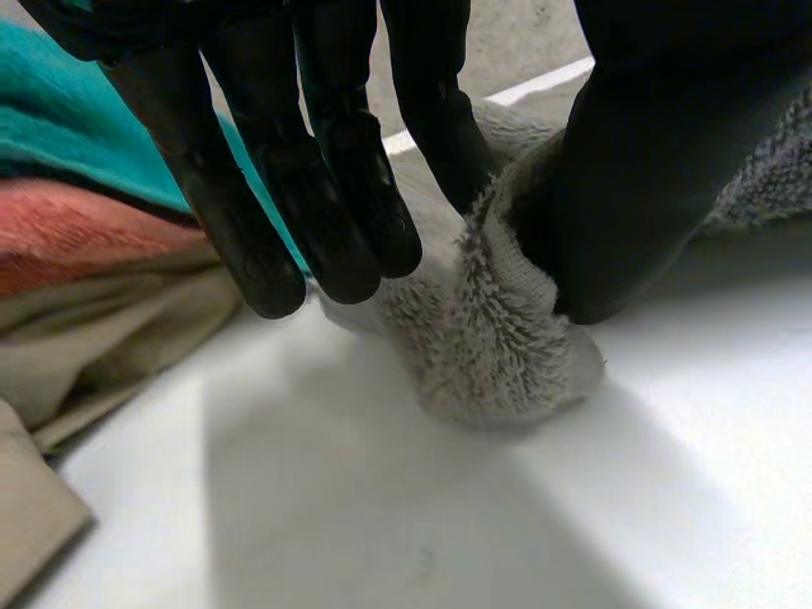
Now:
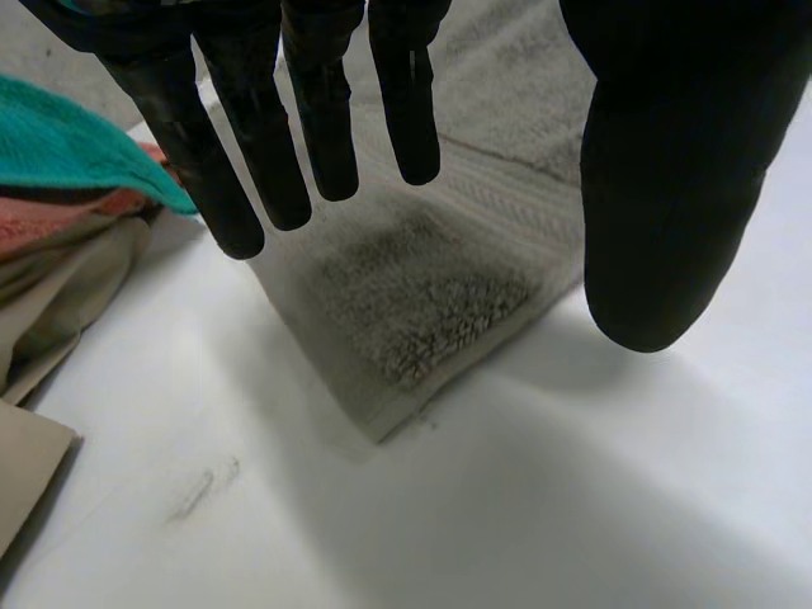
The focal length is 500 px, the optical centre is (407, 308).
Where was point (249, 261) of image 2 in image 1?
[366, 337]
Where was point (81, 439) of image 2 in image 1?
[96, 521]
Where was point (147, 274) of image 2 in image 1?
[247, 323]
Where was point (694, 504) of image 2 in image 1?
out of view
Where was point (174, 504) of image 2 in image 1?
out of view
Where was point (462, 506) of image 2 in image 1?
out of view
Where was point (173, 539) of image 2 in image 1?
out of view
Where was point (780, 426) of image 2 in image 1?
out of view
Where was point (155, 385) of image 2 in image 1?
[206, 473]
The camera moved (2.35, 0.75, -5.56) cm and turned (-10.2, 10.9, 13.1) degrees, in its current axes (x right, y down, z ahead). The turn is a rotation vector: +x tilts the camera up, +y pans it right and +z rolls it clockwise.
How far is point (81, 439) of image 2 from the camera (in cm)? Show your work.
Same point in image 1: (96, 521)
Lens distortion: small
Corrected for the turn = (96, 521) rotated by (10.2, -10.9, -13.1) degrees = (30, 522)
Disparity in y = 522 - 439 = 83 px
Pixels from centre = 522 - 308 = 214 px
Depth = (focal length * move down - pixels from centre * move ahead) / disparity = (500 * 0.75 - 214 * (-5.56)) / 83 = (375 - (-1189.84)) / 83 = 1564.84 / 83 = 18.9 cm
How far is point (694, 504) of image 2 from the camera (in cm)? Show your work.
Same point in image 1: out of view, so can't triangulate
Estimated depth ≈ 9.6 cm
